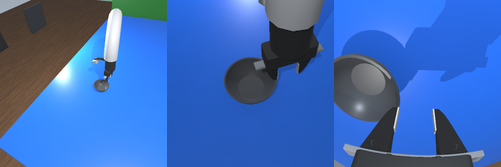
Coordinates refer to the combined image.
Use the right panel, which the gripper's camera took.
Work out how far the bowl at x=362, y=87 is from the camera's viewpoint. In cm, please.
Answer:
around 15.3 centimetres
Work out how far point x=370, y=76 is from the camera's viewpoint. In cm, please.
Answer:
around 14.3 centimetres
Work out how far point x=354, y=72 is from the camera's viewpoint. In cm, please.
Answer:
around 13.9 centimetres
